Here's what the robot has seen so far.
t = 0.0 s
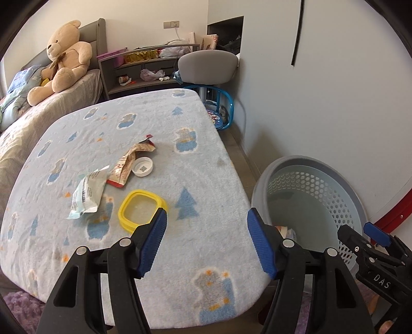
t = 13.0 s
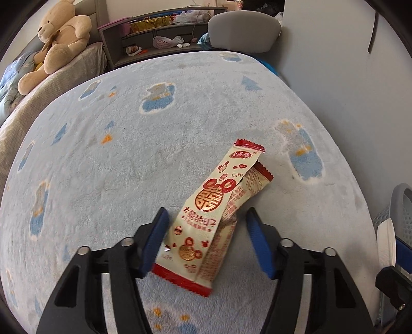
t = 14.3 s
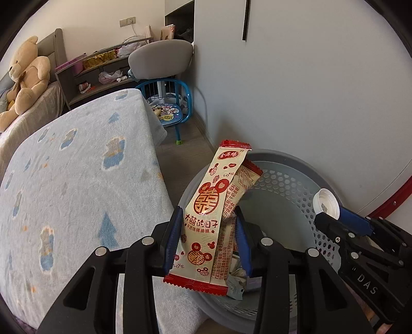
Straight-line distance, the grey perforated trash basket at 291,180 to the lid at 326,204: 0.123m.
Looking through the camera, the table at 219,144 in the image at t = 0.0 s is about 0.328m away.
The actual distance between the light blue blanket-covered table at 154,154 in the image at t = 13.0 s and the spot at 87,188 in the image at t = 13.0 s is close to 0.084m.
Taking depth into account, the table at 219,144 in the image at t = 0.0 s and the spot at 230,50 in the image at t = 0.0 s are 1.314m apart.
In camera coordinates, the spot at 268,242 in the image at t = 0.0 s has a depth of 0.079m.
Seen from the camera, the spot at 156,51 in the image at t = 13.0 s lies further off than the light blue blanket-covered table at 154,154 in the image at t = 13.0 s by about 0.634m.
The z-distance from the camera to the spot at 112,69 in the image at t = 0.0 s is 1.008m.
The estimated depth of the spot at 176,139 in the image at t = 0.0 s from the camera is 0.336m.
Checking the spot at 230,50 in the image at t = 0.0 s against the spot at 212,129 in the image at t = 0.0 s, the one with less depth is the spot at 212,129 in the image at t = 0.0 s.
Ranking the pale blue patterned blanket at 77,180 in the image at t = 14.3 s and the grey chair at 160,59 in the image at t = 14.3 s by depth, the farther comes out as the grey chair.
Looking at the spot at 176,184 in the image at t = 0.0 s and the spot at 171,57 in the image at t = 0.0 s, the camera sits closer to the spot at 176,184 in the image at t = 0.0 s.
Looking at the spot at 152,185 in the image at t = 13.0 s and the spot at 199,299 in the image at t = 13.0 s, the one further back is the spot at 152,185 in the image at t = 13.0 s.
